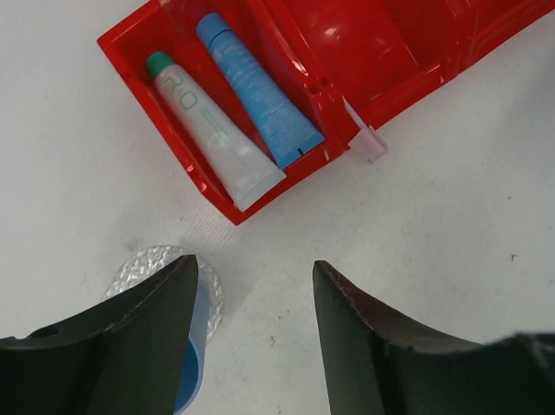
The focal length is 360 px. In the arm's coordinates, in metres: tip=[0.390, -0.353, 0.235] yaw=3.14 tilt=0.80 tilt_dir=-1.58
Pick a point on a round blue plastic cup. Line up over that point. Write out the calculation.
Round blue plastic cup: at (190, 382)
Where the gripper would land: (261, 223)
Error right in the image ≈ -0.048 m
Error up in the image ≈ -0.105 m
Image right, in the arm's axes = (cos(yaw), sin(yaw)) = (cos(3.14), sin(3.14)) = (-1.000, 0.002)
Image up, in the arm's axes = (-sin(yaw), cos(yaw)) = (-0.002, -1.000)
Move = error right · image right + error up · image up = -0.048 · (-1.000, 0.002) + (-0.105) · (-0.002, -1.000) = (0.048, 0.105) m
Goal = tip + move = (0.390, -0.353) + (0.048, 0.105) = (0.438, -0.248) m
Distance to move = √(0.048² + 0.105²) = 0.115 m
Already lined up (within 0.02 m)? 0.115 ≥ 0.02, so no
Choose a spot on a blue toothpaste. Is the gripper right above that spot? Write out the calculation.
Blue toothpaste: at (287, 131)
Where the gripper would land: (261, 223)
Error right in the image ≈ 0.022 m
Error up in the image ≈ 0.083 m
Image right, in the arm's axes = (cos(yaw), sin(yaw)) = (cos(3.14), sin(3.14)) = (-1.000, 0.002)
Image up, in the arm's axes = (-sin(yaw), cos(yaw)) = (-0.002, -1.000)
Move = error right · image right + error up · image up = 0.022 · (-1.000, 0.002) + 0.083 · (-0.002, -1.000) = (-0.022, -0.083) m
Goal = tip + move = (0.390, -0.353) + (-0.022, -0.083) = (0.368, -0.436) m
Distance to move = √((-0.022)² + (-0.083)²) = 0.086 m
Lined up (within 0.02 m)? 0.086 ≥ 0.02, so no
